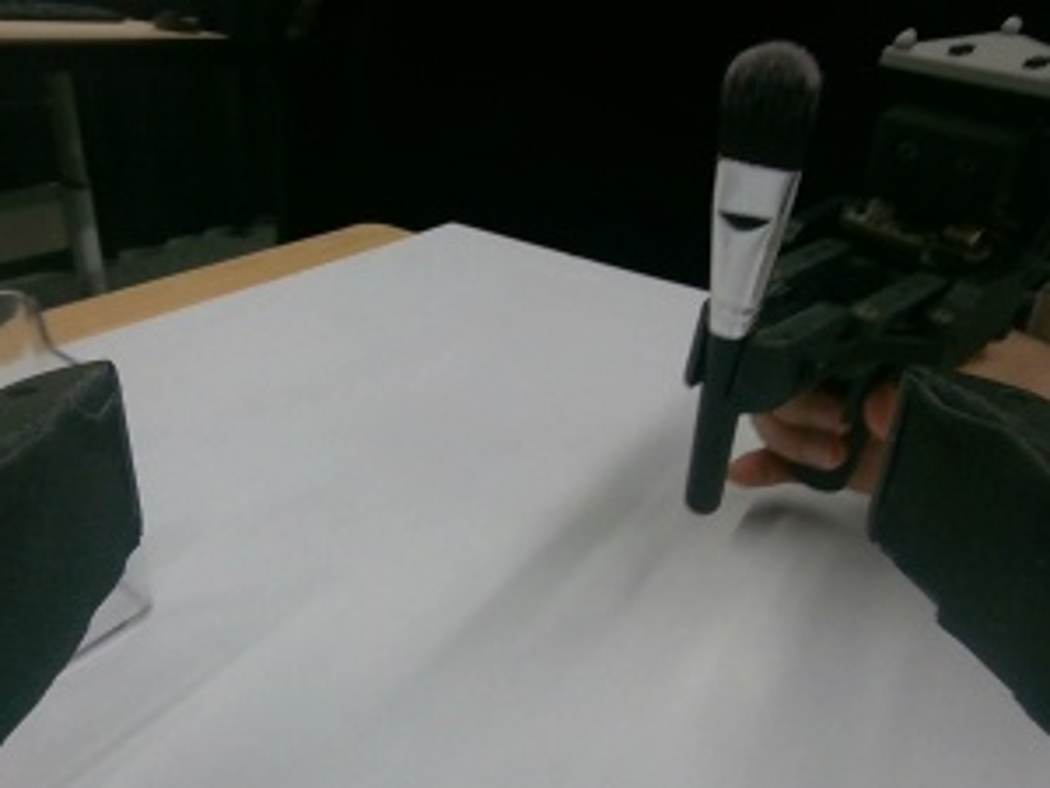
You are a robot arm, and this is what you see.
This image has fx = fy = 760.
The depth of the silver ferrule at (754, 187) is 17.1 centimeters.
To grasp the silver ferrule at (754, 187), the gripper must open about 1.5 centimeters.
